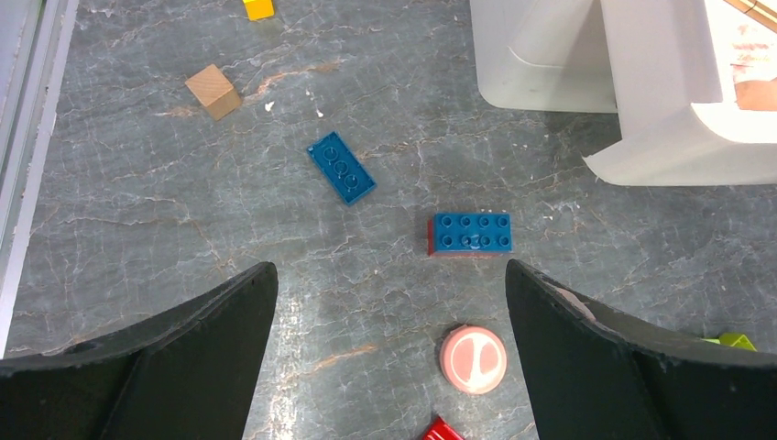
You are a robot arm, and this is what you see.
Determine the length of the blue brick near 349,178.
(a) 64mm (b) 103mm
a
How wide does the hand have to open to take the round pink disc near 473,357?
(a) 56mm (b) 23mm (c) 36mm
a
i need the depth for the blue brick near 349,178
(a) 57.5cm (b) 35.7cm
b
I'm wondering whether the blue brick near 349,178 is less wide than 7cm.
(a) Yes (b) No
a
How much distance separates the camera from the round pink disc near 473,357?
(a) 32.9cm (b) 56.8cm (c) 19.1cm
a
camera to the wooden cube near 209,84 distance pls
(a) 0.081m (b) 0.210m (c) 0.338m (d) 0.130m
c
